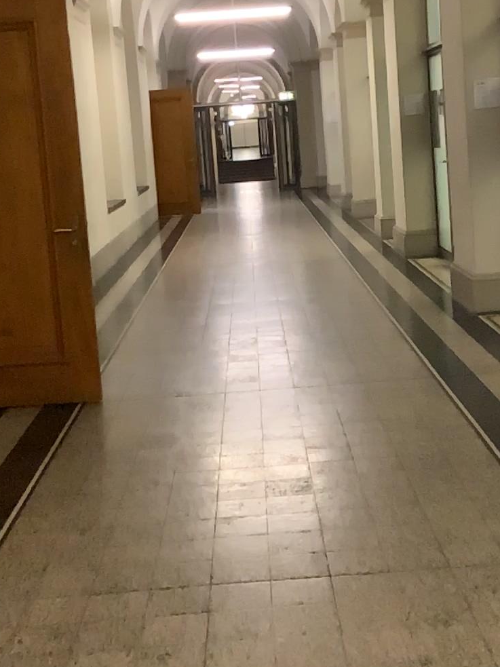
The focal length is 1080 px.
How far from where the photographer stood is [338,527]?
4070 millimetres

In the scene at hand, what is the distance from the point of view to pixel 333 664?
3.09 meters

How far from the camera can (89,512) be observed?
14.5 ft

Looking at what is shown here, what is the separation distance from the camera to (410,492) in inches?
172

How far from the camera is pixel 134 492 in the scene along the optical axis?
4625 millimetres

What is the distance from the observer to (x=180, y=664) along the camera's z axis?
124 inches

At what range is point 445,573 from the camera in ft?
11.9

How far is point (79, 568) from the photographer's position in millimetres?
3888
